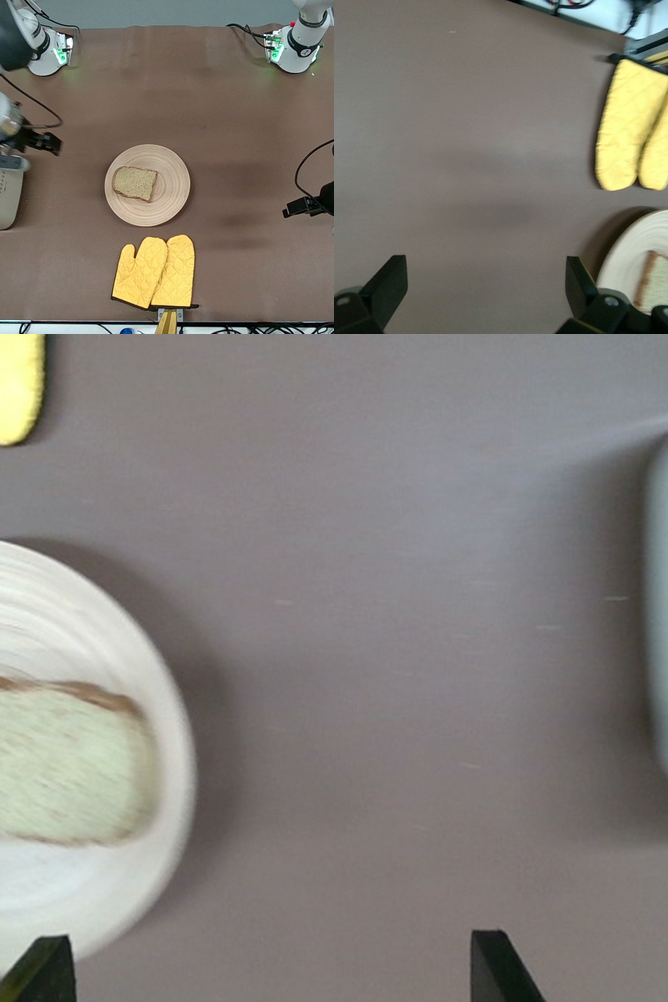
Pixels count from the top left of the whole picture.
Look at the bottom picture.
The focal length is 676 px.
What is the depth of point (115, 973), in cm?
51.3
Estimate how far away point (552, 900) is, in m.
0.49
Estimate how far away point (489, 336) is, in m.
0.42
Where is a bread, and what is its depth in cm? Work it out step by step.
Location: (44, 756)
Edges: (42, 841), (56, 683)
Size in the image = √((56 - 42)² + (841 - 683)²) = 159 px
True size ≈ 11.4 cm
Distance = focal length × true size / size in the image = 676 × 11.4 / 159 = 48.5 cm
